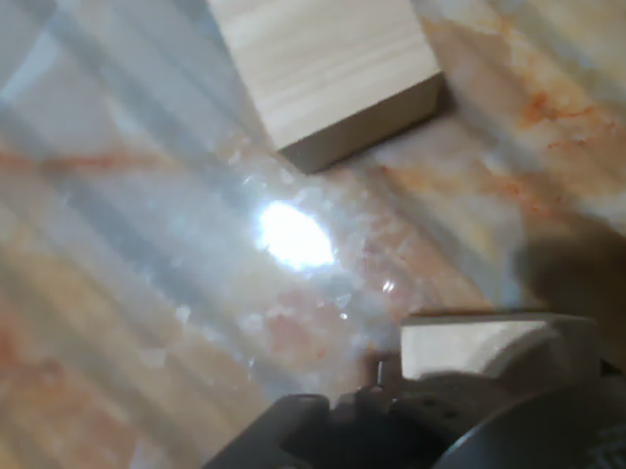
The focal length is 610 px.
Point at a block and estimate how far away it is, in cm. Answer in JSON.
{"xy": [337, 67], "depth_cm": 19.9}
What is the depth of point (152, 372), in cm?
25.4
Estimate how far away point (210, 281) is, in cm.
25.5
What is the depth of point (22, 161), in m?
0.26
